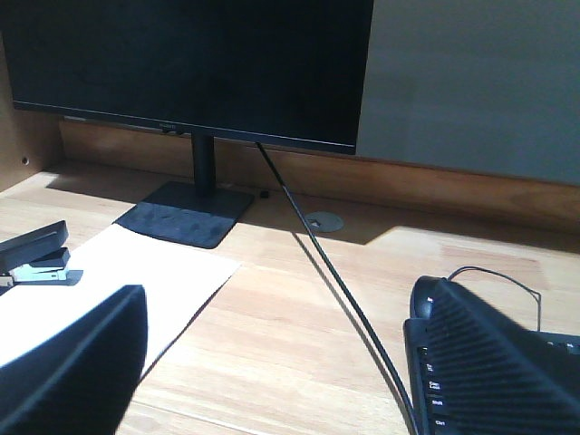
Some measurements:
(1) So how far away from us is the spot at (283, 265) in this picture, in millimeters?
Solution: It's about 622mm away.
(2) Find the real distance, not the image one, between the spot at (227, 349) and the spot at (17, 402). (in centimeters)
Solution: Estimated: 43.6cm.
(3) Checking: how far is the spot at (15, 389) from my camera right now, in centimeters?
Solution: Roughly 6.7cm from the viewpoint.
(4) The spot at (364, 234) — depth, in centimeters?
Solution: The camera is 70.3cm from the spot at (364, 234).
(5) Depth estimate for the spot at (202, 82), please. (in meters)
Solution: Roughly 0.601m.
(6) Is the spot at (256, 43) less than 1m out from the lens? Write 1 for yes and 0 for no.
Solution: 1
